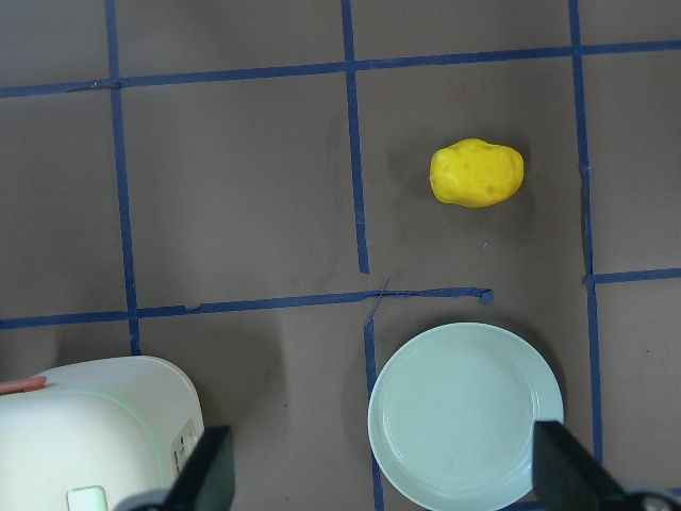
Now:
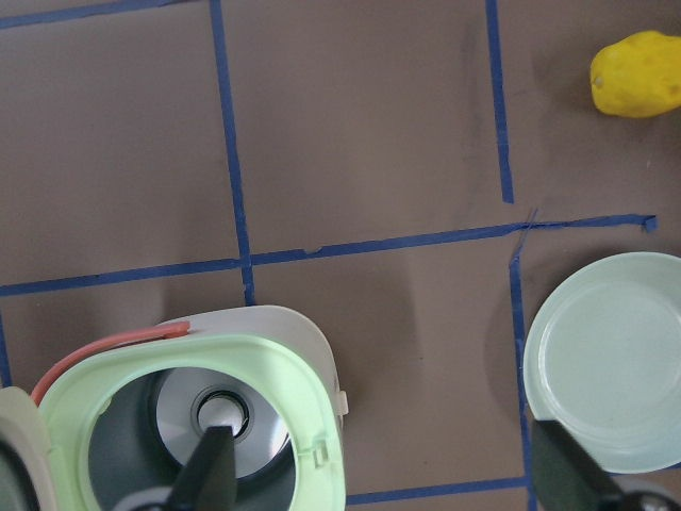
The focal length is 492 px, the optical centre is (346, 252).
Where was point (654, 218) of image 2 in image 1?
[490, 292]
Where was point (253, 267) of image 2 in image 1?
[139, 320]
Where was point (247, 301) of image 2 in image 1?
[132, 350]
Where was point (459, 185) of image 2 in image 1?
[322, 256]
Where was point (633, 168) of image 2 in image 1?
[471, 248]
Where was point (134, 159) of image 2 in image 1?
[38, 220]
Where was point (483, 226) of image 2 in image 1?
[342, 292]
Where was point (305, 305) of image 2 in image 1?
[184, 355]
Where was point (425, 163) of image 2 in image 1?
[293, 236]
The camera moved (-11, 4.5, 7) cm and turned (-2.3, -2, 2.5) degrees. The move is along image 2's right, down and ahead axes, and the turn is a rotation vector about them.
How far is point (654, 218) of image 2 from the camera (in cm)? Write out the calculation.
Match in image 1: (490, 292)
Lens distortion: small
Corrected for the turn = (490, 292) rotated by (2.3, 2, -2.5) degrees = (510, 266)
Disparity in x = 510 - 654 = -144 px
Pixels from centre = 510 - 346 = 164 px
Depth = (focal length * move right - pixels from centre * move ahead) / disparity = (492 * (-11) - 164 * 7) / (-144) = (-5412 - 1148) / (-144) = -6560 / (-144) = 45.6 cm
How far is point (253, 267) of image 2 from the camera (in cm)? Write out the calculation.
Match in image 1: (139, 320)
Lens distortion: small
Corrected for the turn = (139, 320) rotated by (2.3, 2, -2.5) degrees = (163, 308)
Disparity in x = 163 - 253 = -90 px
Pixels from centre = 163 - 346 = -183 px
Depth = (focal length * move right - pixels from centre * move ahead) / disparity = (492 * (-11) - (-183) * 7) / (-90) = (-5412 - (-1281)) / (-90) = -4131 / (-90) = 45.9 cm
